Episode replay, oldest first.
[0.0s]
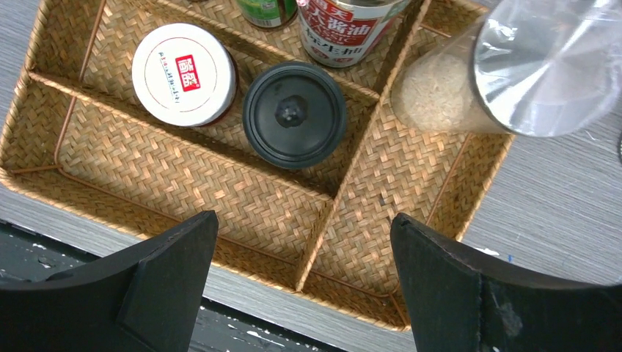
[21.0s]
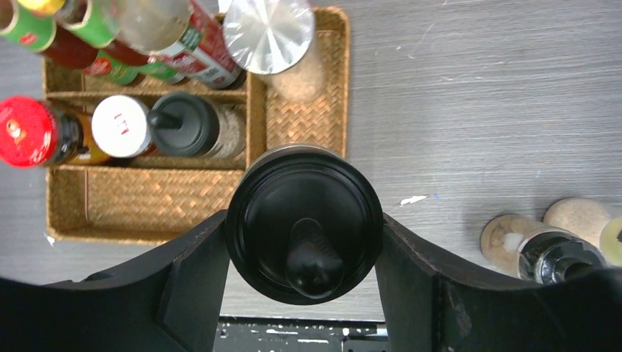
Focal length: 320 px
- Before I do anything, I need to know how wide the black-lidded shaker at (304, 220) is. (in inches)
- 2.3 inches
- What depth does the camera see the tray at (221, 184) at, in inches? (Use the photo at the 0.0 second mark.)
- 11.8 inches
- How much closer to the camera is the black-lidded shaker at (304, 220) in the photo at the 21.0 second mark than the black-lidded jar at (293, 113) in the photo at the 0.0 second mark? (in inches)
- 1.0 inches
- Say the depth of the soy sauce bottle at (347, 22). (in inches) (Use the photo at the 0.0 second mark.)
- 6.1 inches
